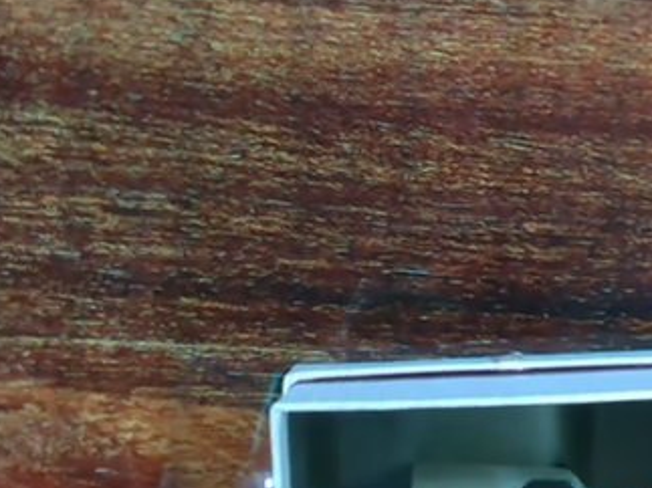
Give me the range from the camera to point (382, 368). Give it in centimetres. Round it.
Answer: 32
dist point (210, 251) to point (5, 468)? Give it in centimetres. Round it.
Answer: 11
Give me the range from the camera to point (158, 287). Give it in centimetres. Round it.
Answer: 35
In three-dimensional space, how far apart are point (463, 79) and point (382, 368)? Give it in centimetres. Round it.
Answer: 11
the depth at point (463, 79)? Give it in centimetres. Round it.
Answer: 34
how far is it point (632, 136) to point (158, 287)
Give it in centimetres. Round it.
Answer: 19
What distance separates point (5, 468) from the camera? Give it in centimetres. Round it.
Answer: 36
